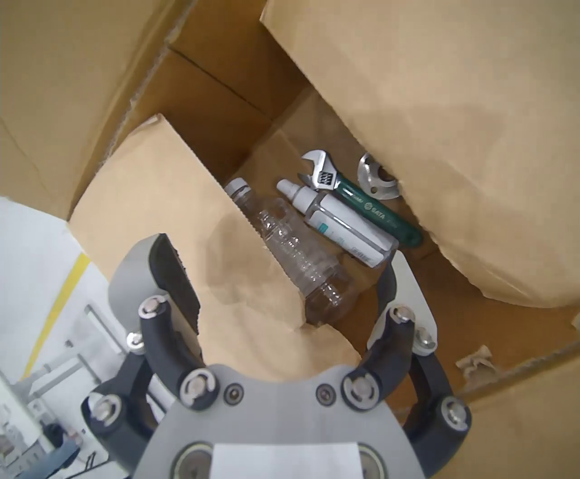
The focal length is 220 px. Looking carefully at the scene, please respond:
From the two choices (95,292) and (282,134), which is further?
(95,292)

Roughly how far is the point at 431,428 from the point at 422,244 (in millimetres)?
198

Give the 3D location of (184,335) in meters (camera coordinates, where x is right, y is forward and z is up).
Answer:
(-0.036, 0.080, -0.035)

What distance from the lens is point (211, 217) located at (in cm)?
13.9

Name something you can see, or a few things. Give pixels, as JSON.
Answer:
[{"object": "clear plastic bottle", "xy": [294, 254]}]

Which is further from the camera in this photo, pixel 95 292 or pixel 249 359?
pixel 95 292

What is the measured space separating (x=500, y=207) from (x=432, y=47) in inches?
3.02

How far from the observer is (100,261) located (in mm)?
158

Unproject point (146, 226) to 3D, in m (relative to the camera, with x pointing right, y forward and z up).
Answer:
(-0.092, 0.146, 0.011)

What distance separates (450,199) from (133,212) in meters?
0.192

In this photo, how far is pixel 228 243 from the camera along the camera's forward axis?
14.0 cm

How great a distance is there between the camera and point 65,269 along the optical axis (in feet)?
4.851

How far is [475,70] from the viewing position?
0.265 ft

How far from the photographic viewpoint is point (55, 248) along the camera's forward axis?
4.743ft

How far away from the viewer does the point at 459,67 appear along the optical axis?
0.083 m

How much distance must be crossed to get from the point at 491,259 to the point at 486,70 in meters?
0.088

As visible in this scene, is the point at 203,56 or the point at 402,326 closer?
the point at 402,326

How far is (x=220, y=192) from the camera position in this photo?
0.438 feet
